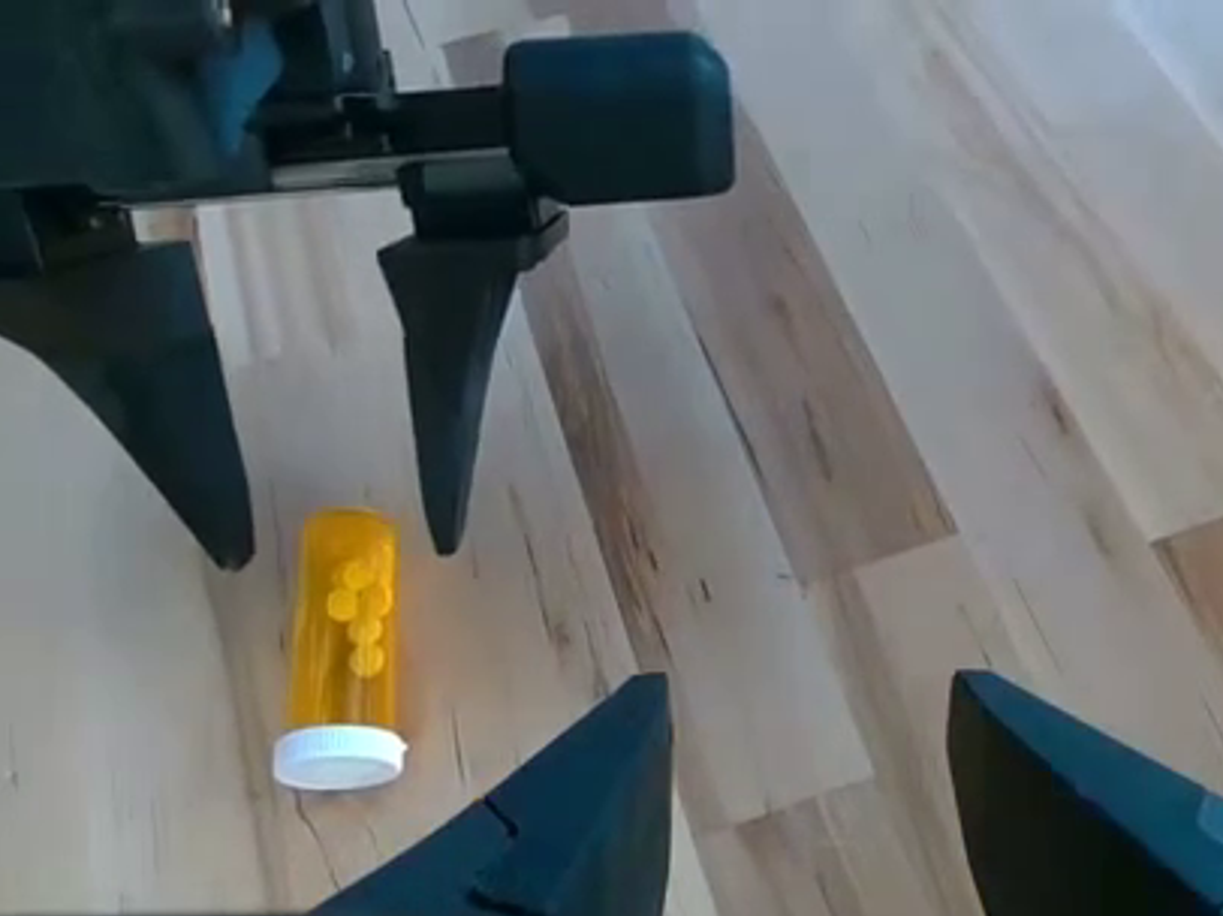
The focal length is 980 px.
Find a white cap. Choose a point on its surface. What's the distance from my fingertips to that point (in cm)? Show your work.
Where the fingertips would meet: at (827, 708), depth ≈ 10.9 cm
White cap: at (329, 757), depth ≈ 20.5 cm
Ahead = object depth - fingertip depth = 20.5 - 10.9 = 9.6 cm
Right of the fingertips ≈ -9.6 cm
Down from the fingertips ≈ 2.7 cm
Straight-line distance = sqrt(ahead^2 + right^2 + down^2) = sqrt(9.6^2 + (-9.6)^2 + 2.7^2) = 13.8 cm
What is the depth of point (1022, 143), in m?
0.307
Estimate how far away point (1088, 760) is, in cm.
8.1
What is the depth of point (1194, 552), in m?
0.246
